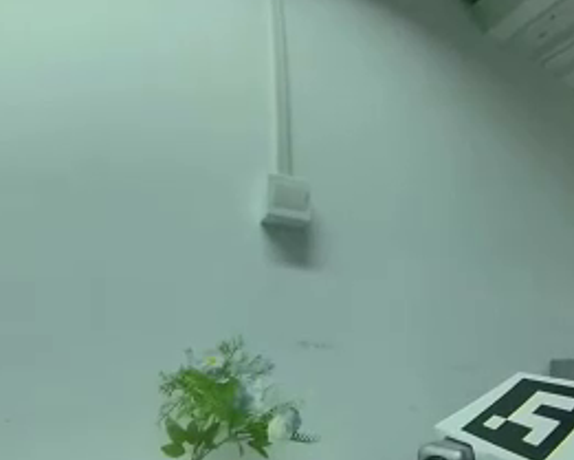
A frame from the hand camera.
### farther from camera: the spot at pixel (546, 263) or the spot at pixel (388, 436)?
the spot at pixel (546, 263)

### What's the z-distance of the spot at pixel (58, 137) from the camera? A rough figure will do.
558 mm

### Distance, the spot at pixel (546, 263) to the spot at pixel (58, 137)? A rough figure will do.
1507 mm

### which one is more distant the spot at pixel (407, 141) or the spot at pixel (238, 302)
the spot at pixel (407, 141)

